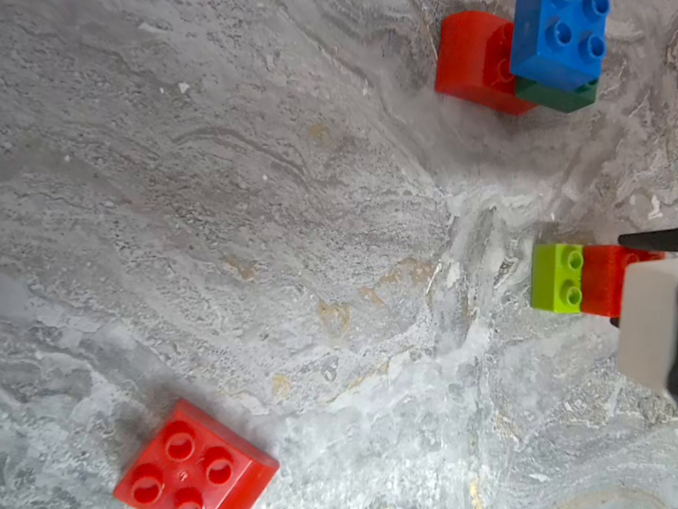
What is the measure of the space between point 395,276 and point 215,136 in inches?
3.53

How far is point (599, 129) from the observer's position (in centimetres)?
24.3

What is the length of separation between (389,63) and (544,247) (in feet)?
0.358

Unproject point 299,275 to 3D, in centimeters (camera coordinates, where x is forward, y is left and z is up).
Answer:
(20.6, 1.4, -0.9)

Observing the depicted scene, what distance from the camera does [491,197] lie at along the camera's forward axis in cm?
22.7

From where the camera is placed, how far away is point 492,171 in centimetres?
22.7

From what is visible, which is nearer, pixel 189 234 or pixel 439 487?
pixel 189 234

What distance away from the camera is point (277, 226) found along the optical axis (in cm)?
20.4

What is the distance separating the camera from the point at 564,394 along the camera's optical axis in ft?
0.778

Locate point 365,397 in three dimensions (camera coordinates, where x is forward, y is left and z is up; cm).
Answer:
(21.2, -1.3, -5.9)

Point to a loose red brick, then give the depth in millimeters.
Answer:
(193, 470), 179 millimeters

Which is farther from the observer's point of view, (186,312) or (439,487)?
(439,487)

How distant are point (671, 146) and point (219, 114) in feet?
0.816

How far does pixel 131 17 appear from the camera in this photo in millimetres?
193

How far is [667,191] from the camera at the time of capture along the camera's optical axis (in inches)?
10.06

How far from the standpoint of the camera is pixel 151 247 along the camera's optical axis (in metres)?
0.194

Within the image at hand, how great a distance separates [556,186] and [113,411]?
0.216 meters
